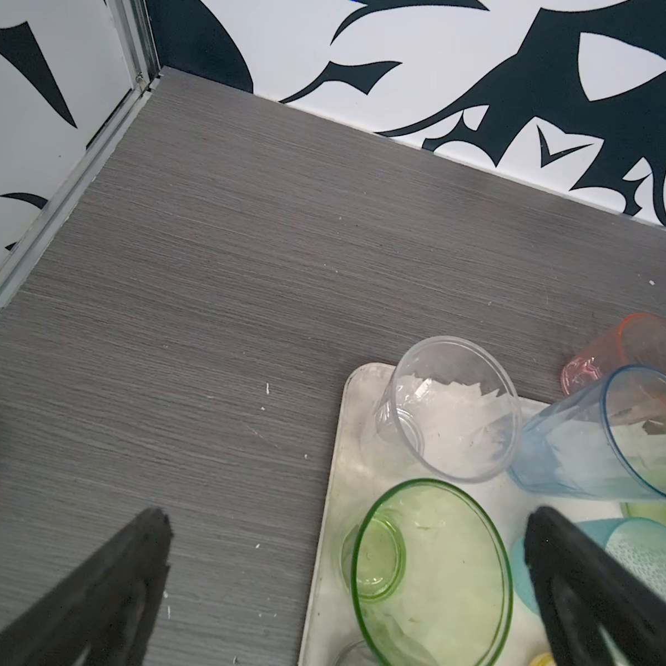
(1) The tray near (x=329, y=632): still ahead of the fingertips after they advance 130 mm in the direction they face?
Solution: no
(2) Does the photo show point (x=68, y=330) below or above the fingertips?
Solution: above
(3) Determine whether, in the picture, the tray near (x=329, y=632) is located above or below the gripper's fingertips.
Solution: below
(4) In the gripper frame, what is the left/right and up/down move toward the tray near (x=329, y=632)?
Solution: left by 9 mm, then down by 227 mm
